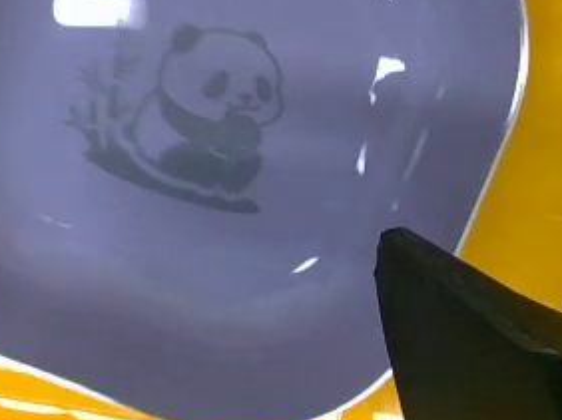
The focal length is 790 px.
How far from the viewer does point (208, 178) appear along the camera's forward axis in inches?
8.39

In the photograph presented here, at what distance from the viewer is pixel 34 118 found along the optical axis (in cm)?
20.7

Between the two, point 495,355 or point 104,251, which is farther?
point 104,251

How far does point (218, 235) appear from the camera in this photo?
0.217m

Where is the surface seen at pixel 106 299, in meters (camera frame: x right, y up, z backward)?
(-0.048, -0.025, -0.214)

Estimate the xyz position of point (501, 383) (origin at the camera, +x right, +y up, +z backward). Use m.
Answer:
(0.026, -0.020, -0.098)

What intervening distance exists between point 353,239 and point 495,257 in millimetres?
39

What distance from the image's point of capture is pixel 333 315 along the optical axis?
0.701ft

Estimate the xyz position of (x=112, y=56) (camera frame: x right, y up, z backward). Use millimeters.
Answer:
(-45, 41, -204)

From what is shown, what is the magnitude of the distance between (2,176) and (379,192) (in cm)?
10.3

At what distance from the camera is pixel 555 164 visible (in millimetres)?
216

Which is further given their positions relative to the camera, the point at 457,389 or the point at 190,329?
the point at 190,329

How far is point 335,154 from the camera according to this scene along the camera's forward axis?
0.211 m

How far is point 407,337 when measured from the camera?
13.5cm

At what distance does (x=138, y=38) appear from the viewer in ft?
0.665

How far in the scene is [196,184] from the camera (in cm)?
21.3

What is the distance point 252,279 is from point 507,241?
7.0 cm

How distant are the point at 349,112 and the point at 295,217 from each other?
0.105 feet

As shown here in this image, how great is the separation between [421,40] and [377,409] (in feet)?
0.345

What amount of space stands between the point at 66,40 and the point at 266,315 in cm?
9.2

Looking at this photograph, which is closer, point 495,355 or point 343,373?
point 495,355
